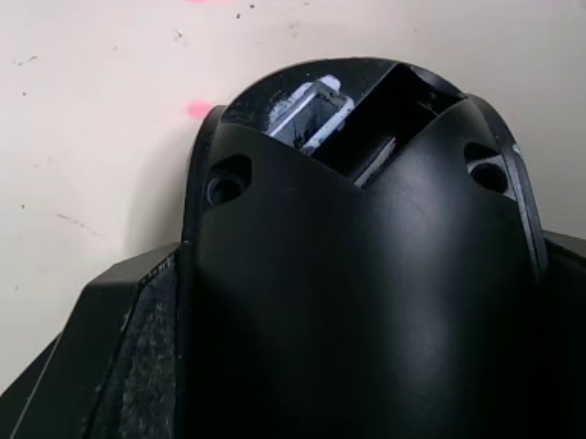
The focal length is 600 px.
distance camera pixel (40, 67)
A. 303 millimetres
B. 206 millimetres
C. 140 millimetres
D. 95 millimetres
Answer:
C. 140 millimetres
Need depth of pixel (196, 96) from the camera.
A. 268 millimetres
B. 67 millimetres
C. 134 millimetres
Answer:
C. 134 millimetres
How far into the scene is pixel (228, 8), counting from the camera?
A. 145 millimetres
B. 80 millimetres
C. 262 millimetres
Answer:
A. 145 millimetres
Not the pixel distance, the real one: how far is pixel (510, 183) from pixel (106, 147)?
A. 47 millimetres
B. 84 millimetres
Answer:
B. 84 millimetres
Relative to the camera, is pixel (330, 307) nearer than pixel (106, 147)?
A. Yes
B. No
Answer:
A. Yes
